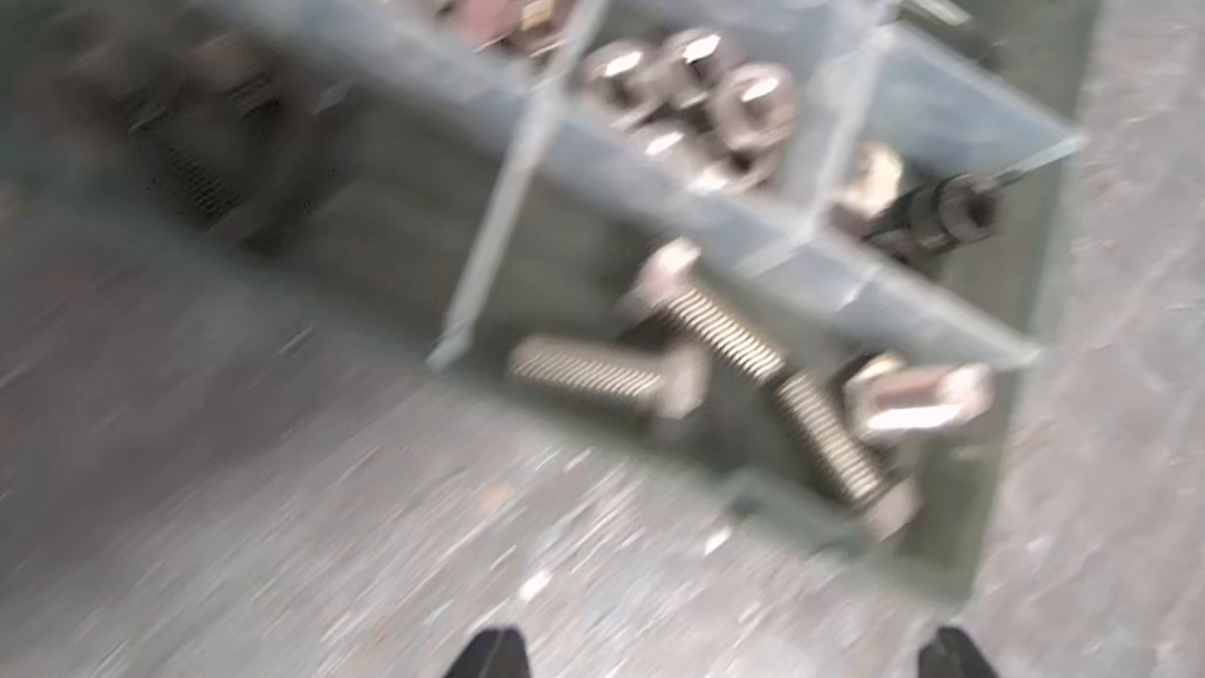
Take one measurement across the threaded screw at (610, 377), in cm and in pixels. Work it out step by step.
Actual size: about 5.3 cm
Opposite edges: (509, 372), (707, 383)
Apparent size = sqrt((707 - 509)^2 + (383 - 372)^2) = 198 px
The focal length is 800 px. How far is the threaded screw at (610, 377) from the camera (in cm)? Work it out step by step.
Depth = focal length * actual size / apparent size = 800 * 5.3 / 198 = 21.4 cm
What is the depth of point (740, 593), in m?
0.234
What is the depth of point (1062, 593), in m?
0.269
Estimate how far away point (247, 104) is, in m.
0.210
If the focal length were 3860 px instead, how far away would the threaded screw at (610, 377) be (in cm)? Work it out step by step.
Depth = focal length * actual size / apparent size = 3860 * 5.3 / 198 = 103.3 cm
